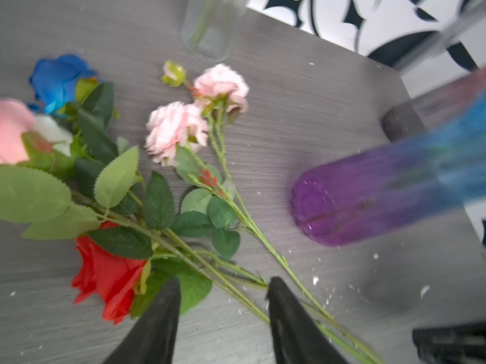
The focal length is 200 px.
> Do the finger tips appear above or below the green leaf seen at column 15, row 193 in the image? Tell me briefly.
In the image, the finger tips are below the green leaf seen at column 15, row 193.
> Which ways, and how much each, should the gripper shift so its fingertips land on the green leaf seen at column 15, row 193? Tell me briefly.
Should be 13.2 cm left, 1.8 cm up and 5.2 cm forward.
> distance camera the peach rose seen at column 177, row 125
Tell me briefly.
21.7 cm.
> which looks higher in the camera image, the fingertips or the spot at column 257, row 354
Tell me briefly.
The fingertips are higher in the camera image.
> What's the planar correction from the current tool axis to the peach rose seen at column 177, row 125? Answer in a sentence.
The alignment correction needed for the peach rose seen at column 177, row 125 in the gripper's frame is 4.5 cm left and 3.4 cm up.
